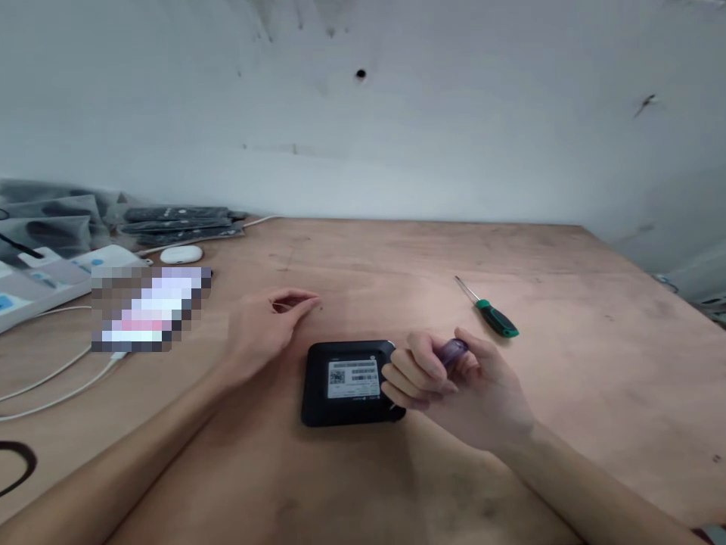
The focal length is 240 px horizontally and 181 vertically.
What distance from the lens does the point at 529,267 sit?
18.35 inches

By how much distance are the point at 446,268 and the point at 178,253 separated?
0.475 meters

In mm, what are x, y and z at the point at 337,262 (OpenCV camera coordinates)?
(-45, -23, 435)

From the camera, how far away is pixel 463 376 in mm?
209

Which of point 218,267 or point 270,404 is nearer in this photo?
point 270,404

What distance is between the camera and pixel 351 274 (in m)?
0.414

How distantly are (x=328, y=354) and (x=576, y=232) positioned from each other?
2.316 ft

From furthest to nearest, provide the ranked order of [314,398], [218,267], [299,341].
[218,267] → [299,341] → [314,398]

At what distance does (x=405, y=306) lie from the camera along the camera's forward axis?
0.372m

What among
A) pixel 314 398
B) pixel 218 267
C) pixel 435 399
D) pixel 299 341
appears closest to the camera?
pixel 435 399

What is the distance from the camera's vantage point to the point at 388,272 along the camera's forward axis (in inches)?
16.57

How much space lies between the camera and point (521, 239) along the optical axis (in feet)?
1.769

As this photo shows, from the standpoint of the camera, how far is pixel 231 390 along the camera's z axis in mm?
226

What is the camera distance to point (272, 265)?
1.405ft

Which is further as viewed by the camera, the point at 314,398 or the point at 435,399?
the point at 314,398

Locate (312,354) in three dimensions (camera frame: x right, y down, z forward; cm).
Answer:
(-6.2, 13.3, 29.4)

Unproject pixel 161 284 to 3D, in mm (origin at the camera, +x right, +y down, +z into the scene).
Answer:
(-298, 25, 365)

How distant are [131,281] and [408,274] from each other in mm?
415

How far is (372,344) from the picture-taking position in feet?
1.010

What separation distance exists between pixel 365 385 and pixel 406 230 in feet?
1.340

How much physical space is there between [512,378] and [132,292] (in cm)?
48.2

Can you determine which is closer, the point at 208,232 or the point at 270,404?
the point at 270,404

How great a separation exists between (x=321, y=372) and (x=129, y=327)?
0.960ft
